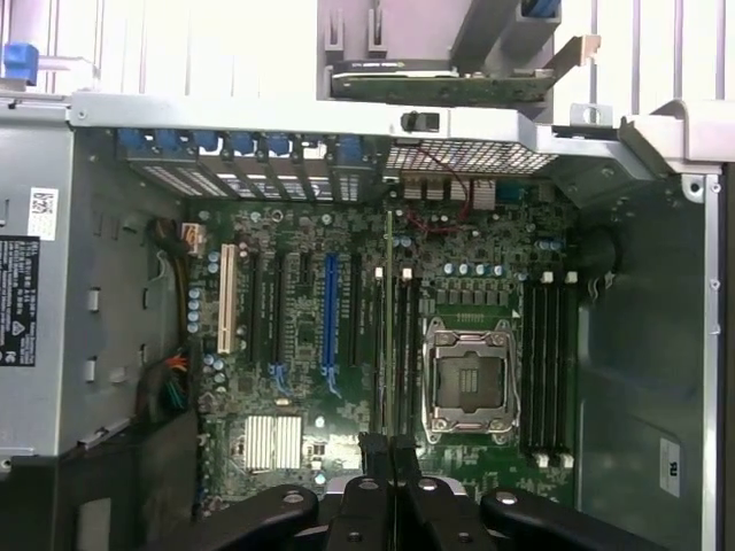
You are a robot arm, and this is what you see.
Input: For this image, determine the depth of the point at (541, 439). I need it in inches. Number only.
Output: 14.6
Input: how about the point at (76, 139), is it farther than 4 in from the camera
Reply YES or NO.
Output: YES
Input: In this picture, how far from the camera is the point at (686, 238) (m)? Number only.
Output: 0.250
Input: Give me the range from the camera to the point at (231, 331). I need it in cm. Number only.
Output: 35.8
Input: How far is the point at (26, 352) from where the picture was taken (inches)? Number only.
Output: 8.7
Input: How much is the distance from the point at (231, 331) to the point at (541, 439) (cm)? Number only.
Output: 26.8
